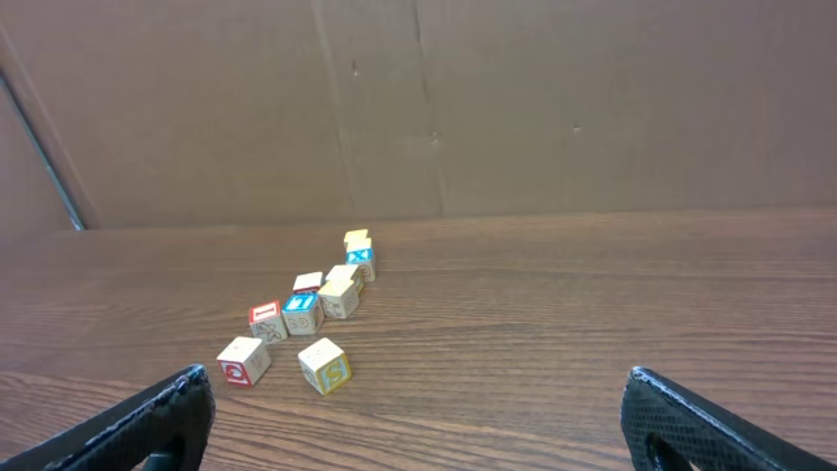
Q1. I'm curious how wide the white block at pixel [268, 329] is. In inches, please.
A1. 1.2

